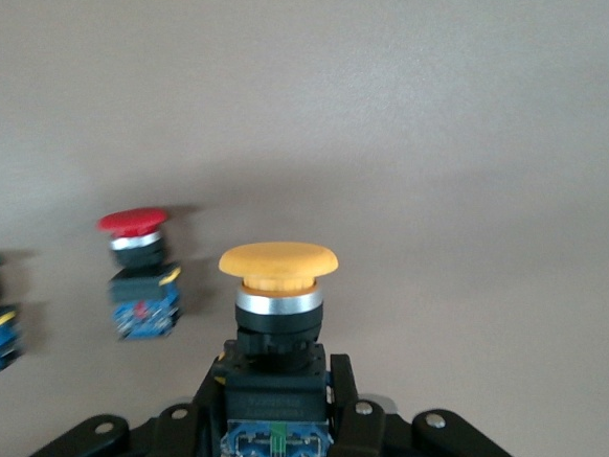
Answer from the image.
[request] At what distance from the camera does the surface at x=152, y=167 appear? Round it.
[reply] Around 26cm.
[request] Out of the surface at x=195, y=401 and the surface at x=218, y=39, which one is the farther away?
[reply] My answer is the surface at x=218, y=39.
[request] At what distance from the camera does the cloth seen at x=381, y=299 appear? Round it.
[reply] The camera can't see the cloth from here.
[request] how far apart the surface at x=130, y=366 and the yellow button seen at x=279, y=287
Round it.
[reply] They're about 21cm apart.
